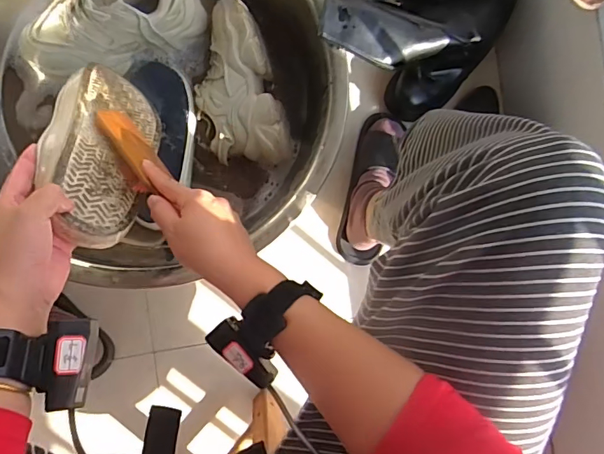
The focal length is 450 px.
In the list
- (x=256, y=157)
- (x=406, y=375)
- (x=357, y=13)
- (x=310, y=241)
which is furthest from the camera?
(x=310, y=241)

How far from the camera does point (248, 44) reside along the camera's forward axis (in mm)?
689

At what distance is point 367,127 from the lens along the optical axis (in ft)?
2.684

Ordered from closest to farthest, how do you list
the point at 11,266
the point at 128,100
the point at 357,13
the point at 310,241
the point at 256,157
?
the point at 11,266
the point at 128,100
the point at 357,13
the point at 256,157
the point at 310,241

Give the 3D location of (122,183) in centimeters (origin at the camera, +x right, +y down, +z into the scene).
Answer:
(-18.4, -4.5, 47.5)

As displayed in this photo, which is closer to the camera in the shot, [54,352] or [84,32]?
[54,352]

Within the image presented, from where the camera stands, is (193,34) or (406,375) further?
(193,34)

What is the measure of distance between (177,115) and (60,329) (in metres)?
0.443

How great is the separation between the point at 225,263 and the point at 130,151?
17.3 centimetres

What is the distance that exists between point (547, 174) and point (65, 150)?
0.420 metres

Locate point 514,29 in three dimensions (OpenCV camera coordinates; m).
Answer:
(0.387, -0.358, 0.813)

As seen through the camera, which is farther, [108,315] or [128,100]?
[108,315]

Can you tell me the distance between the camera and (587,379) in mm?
693

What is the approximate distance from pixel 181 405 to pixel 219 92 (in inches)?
20.53

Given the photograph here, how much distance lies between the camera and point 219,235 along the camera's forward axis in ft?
1.335

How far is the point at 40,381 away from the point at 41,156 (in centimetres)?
22.0

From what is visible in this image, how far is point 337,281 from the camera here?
0.803 m

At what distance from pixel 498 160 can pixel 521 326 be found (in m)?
0.124

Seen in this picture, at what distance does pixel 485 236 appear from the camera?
0.326 m

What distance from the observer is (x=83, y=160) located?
0.453m

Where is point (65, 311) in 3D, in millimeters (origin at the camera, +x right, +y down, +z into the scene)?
(-372, 133, 733)

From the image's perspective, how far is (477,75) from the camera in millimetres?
892

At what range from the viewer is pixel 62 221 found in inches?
16.58
